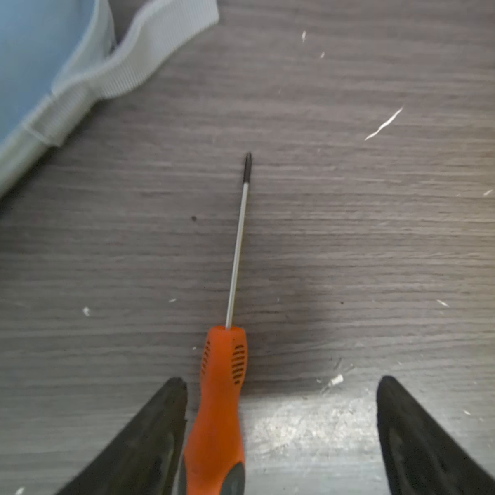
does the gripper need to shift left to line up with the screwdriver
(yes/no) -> Yes
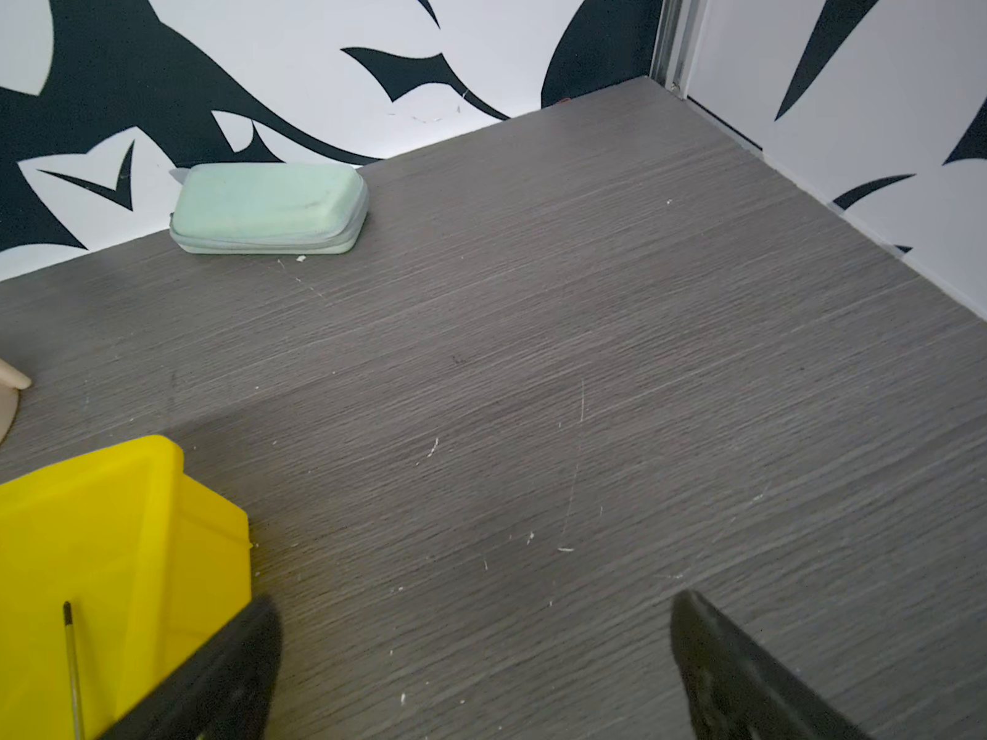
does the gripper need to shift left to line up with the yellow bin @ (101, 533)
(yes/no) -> Yes
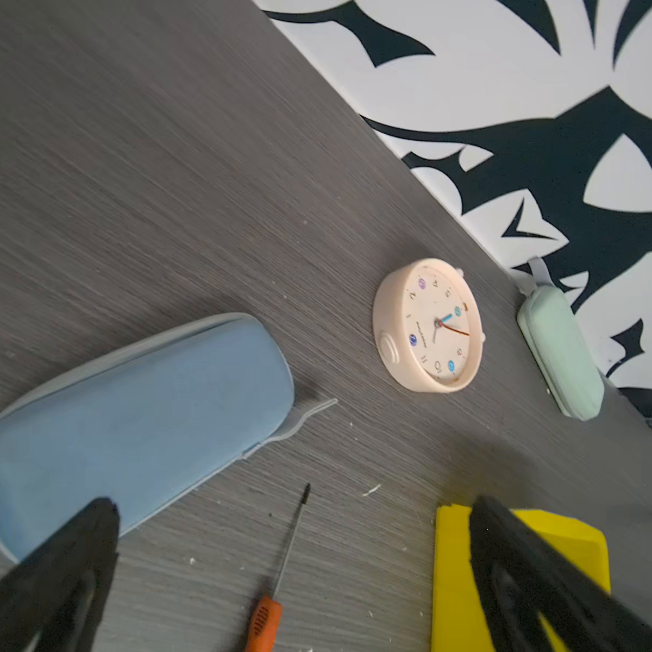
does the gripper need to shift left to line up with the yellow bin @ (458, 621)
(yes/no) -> No
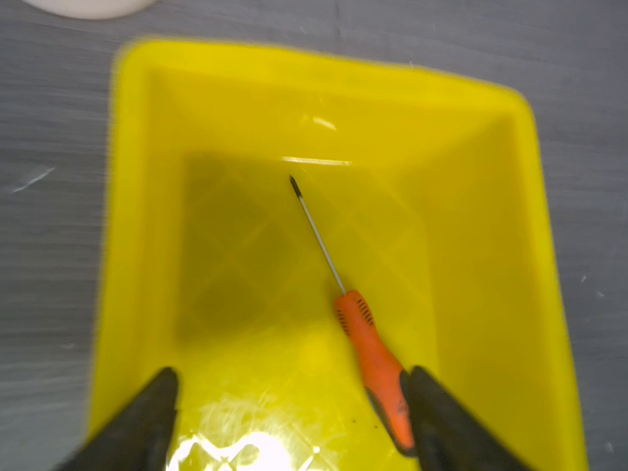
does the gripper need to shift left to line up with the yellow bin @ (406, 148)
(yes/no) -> No
